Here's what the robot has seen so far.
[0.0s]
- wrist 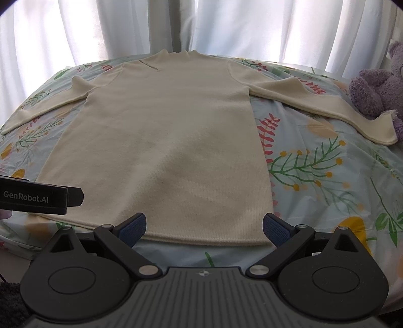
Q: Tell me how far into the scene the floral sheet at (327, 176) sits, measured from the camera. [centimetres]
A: 26 centimetres
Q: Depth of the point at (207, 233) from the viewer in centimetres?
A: 21 centimetres
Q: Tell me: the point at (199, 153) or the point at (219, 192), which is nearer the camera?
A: the point at (219, 192)
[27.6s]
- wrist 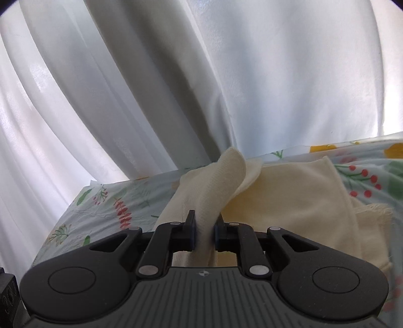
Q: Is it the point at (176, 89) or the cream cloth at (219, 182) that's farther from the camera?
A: the point at (176, 89)
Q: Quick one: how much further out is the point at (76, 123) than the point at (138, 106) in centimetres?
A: 7 centimetres
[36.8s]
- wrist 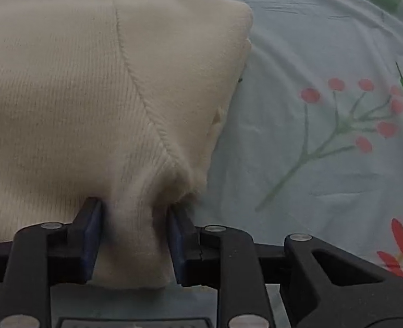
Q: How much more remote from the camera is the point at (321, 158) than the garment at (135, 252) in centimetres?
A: 8 centimetres
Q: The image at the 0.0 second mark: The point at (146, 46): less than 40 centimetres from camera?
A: no
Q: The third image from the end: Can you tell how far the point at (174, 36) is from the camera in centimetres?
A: 54 centimetres
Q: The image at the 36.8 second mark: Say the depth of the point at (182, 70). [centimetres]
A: 18 centimetres
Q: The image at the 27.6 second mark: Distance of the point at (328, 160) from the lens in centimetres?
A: 27 centimetres
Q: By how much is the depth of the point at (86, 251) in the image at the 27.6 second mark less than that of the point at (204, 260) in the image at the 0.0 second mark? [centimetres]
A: 13 centimetres
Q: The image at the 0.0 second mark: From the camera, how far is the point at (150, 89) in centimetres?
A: 40 centimetres
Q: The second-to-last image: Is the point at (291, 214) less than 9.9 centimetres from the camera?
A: no
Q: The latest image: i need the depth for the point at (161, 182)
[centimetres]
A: 14 centimetres
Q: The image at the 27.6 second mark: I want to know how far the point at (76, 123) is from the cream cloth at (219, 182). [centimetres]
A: 53 centimetres
